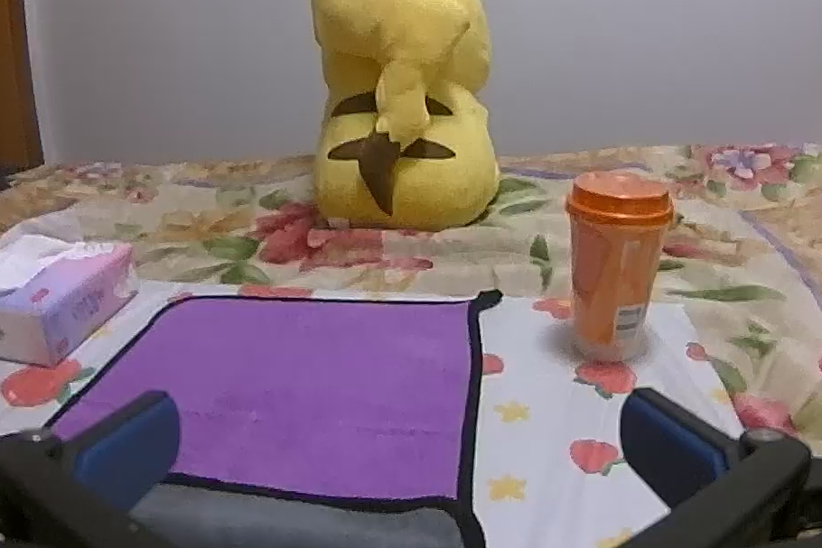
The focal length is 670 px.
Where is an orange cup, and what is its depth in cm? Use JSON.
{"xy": [618, 210], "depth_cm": 45.8}
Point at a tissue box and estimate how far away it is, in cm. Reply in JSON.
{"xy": [41, 320], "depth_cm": 48.4}
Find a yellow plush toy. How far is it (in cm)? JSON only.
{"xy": [407, 157], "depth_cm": 79.7}
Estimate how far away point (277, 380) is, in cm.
48.3
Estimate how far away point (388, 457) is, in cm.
39.6
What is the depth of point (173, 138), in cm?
194.2
